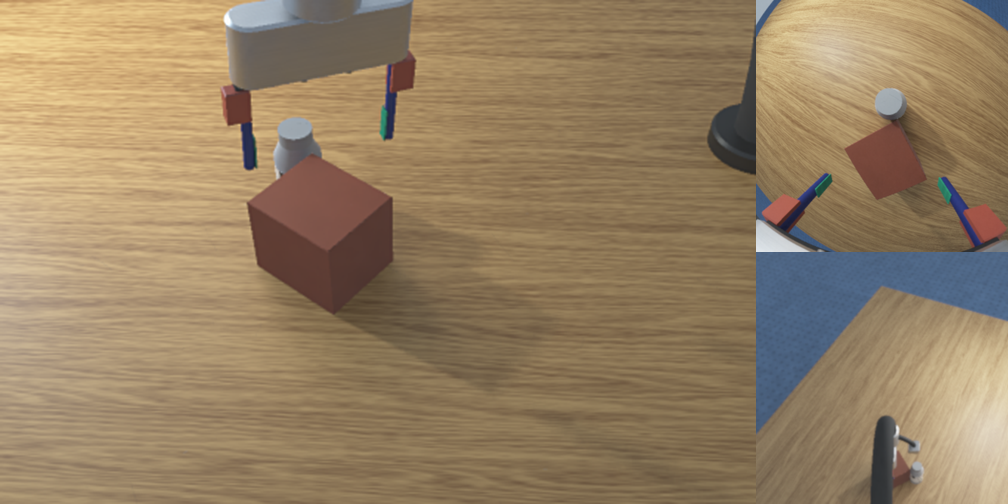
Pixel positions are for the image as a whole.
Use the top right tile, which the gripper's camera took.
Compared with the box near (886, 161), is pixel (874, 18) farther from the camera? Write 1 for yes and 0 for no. 1
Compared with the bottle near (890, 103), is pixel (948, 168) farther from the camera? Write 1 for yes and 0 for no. 1
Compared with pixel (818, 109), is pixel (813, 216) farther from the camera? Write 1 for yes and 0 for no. 1
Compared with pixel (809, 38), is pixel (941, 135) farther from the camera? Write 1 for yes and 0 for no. 0
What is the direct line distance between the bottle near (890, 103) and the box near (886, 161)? 7.1 centimetres
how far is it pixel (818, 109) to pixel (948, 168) 30.4 centimetres
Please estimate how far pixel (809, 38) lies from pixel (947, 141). 43.5 centimetres
